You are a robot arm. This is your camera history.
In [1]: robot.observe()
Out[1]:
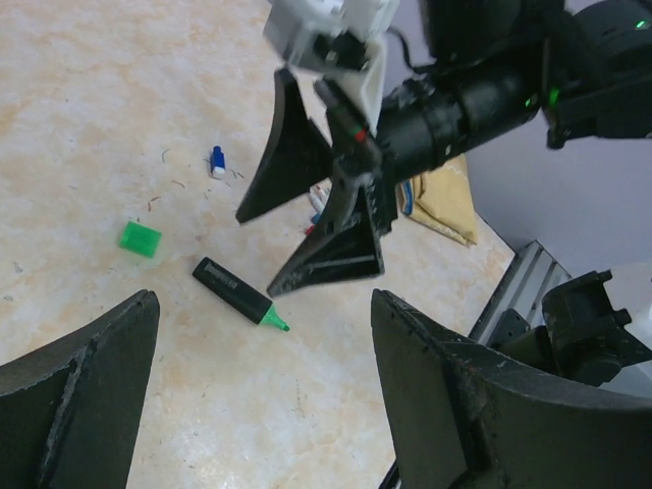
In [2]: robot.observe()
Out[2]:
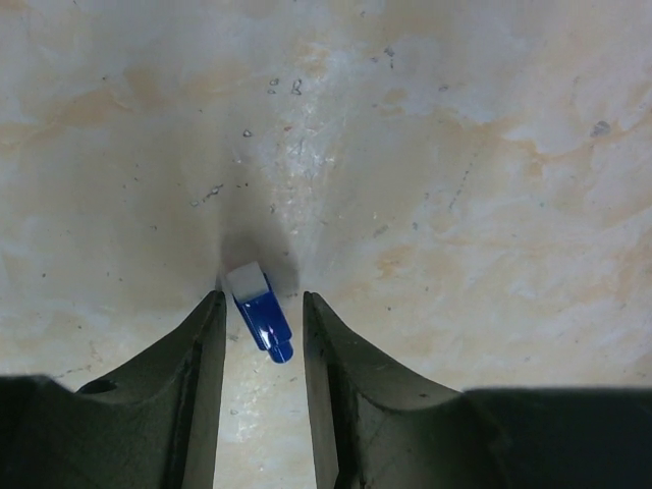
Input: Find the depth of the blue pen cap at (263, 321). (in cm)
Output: 15.0 centimeters.
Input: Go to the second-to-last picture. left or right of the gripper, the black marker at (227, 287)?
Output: Left.
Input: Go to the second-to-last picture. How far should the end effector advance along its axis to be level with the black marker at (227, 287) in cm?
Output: 13.8 centimeters.
